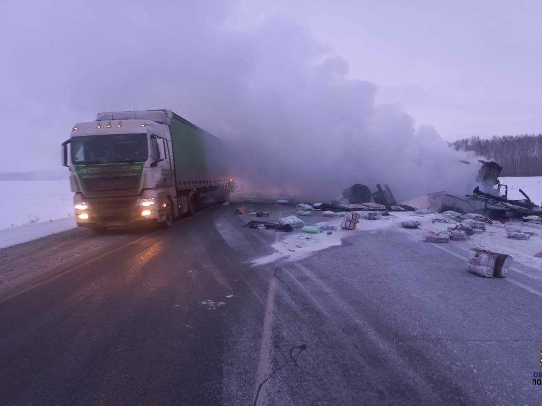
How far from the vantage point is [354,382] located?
8.32ft

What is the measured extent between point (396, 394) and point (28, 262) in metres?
7.32

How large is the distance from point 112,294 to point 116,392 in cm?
242

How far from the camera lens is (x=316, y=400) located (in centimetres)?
234

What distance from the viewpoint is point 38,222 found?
14.3m

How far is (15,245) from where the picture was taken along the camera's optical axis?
889 centimetres

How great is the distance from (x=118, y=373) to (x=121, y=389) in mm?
239

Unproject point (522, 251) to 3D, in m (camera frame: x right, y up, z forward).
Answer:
(5.11, -1.00, 6.68)

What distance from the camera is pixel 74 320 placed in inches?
152

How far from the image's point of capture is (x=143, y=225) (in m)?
10.4

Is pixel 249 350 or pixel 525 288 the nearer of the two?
pixel 249 350

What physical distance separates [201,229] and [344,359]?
8040 millimetres

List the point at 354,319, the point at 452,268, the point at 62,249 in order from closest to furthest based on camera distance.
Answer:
the point at 354,319 → the point at 452,268 → the point at 62,249

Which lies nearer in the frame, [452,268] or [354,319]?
[354,319]

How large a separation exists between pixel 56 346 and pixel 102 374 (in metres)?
0.86

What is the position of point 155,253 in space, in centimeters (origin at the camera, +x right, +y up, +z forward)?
(-248, -108, 719)

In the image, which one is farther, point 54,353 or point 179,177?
point 179,177

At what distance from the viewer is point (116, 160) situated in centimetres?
929

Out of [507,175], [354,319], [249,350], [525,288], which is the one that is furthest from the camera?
[507,175]

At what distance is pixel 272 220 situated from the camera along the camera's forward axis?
1185 cm

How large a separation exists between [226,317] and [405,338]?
6.18 feet

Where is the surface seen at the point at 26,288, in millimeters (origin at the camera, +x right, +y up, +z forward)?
(-3700, -1293, 5111)

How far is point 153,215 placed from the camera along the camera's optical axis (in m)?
9.42
